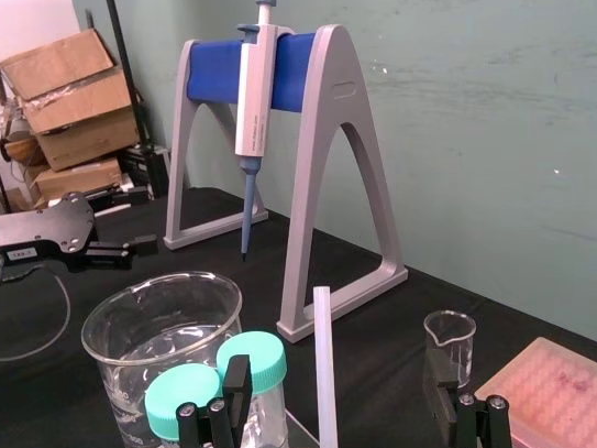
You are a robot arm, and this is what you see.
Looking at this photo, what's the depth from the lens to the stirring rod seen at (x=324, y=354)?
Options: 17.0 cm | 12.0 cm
17.0 cm
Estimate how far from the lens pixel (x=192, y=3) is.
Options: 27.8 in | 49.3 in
49.3 in
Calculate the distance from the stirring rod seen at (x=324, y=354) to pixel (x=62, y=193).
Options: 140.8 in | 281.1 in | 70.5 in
70.5 in
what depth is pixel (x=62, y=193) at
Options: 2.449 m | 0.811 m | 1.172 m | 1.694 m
1.694 m
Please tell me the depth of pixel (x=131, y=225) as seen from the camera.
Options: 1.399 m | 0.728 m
0.728 m
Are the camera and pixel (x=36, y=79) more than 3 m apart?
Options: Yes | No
No
